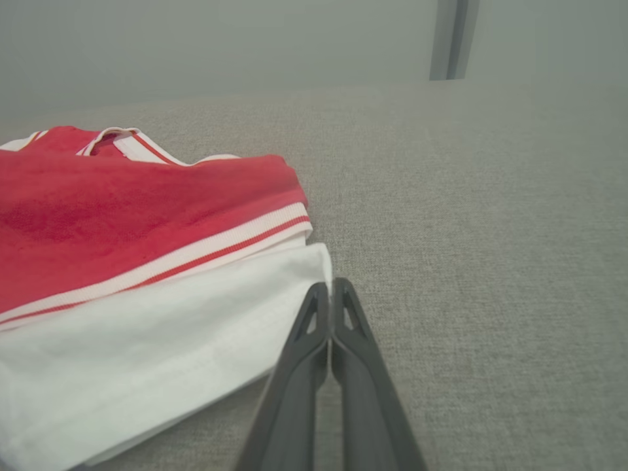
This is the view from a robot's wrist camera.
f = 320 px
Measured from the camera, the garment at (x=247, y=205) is 15.6 centimeters away.
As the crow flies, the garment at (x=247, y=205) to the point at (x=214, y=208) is 1.5 centimeters.
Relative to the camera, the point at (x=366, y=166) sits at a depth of 20.3 centimeters.
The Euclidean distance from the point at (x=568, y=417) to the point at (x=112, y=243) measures 18.9 centimeters.
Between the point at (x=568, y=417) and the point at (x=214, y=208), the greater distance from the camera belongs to the point at (x=214, y=208).
